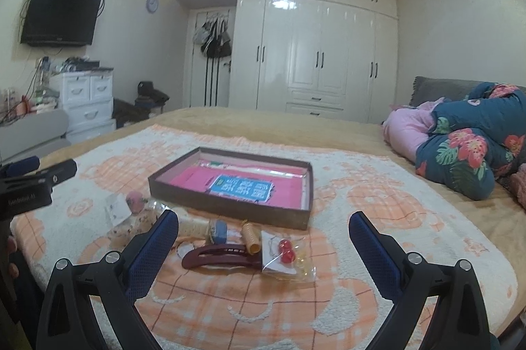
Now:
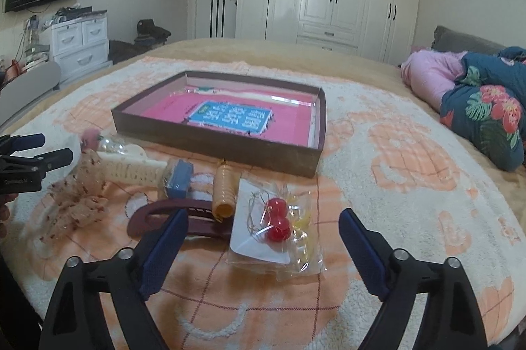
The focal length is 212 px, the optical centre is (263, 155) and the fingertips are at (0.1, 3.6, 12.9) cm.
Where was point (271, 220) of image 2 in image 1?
[283, 251]
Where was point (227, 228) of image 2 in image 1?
[256, 259]
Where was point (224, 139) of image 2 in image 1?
[241, 205]
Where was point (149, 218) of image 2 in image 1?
[198, 257]
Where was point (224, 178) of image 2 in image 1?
[250, 230]
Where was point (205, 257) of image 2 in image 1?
[243, 277]
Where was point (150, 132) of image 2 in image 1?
[183, 199]
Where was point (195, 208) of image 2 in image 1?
[233, 249]
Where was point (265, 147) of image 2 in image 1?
[271, 211]
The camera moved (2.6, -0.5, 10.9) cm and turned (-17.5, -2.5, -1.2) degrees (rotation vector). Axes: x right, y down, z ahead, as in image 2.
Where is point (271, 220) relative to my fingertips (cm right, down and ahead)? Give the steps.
Same point in image 1: (283, 251)
Lens distortion: too large to triangulate
Depth by eye ≈ 13.4 cm
Right of the camera ≈ 0.5 cm
Down from the camera ≈ 4.3 cm
Offset = (right, down, depth) - fingertips = (0.5, 4.3, 13.4) - (0.1, 3.6, 12.9) = (0.4, 0.7, 0.5) cm
Between the fingers? yes
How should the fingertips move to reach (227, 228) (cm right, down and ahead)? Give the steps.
Same point in image 1: (256, 259)
Lens distortion: too large to triangulate
Depth by eye ≈ 14.7 cm
Right of the camera ≈ -2.6 cm
Down from the camera ≈ 5.4 cm
Offset = (right, down, depth) - fingertips = (-2.6, 5.4, 14.7) - (0.1, 3.6, 12.9) = (-2.7, 1.8, 1.8) cm
Between the fingers? no
